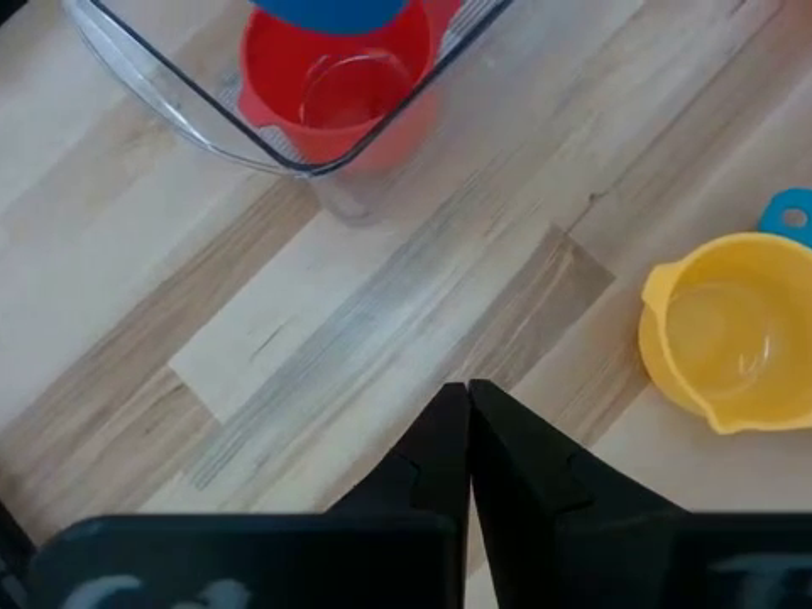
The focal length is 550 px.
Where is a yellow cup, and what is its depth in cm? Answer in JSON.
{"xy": [772, 354], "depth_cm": 24.8}
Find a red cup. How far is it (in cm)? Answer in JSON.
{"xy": [329, 83], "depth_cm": 28.9}
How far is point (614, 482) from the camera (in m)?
0.07
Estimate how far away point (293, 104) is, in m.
0.28
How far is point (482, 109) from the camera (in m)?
0.29
